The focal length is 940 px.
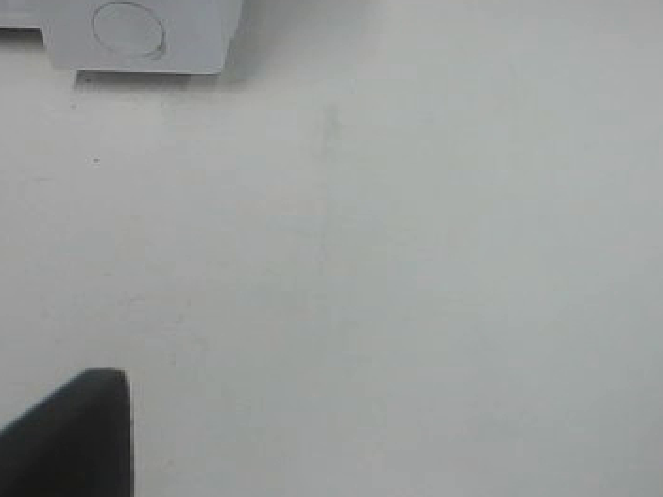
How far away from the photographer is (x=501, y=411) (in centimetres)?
38.5

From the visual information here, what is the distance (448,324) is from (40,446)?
0.321 m

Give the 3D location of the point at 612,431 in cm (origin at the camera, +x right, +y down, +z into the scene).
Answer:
(11.3, 7.4, 37.6)

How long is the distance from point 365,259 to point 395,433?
90 mm

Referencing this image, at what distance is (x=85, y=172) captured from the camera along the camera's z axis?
486 millimetres

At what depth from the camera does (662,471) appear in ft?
1.196

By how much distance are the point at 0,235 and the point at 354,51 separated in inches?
8.32

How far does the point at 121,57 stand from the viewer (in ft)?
1.650

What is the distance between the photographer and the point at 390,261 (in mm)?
438

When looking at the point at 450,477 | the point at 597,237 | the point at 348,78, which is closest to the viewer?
the point at 450,477

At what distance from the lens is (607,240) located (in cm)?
43.9

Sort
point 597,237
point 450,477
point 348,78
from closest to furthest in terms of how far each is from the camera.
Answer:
point 450,477 < point 597,237 < point 348,78

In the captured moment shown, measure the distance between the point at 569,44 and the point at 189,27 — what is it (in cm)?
21.5

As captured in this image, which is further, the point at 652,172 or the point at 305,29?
the point at 305,29

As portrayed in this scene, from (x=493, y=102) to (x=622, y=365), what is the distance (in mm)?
173

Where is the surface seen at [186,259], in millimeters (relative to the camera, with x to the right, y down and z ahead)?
(-67, 5, 446)

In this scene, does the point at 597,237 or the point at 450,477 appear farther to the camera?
the point at 597,237

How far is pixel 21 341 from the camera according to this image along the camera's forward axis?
0.423 metres

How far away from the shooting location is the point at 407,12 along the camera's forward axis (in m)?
0.560

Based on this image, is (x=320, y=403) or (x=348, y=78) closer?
(x=320, y=403)

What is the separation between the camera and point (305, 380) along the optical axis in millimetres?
401

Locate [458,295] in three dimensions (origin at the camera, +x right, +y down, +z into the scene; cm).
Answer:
(5.7, 2.1, 42.4)

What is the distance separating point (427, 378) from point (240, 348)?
8.1 cm
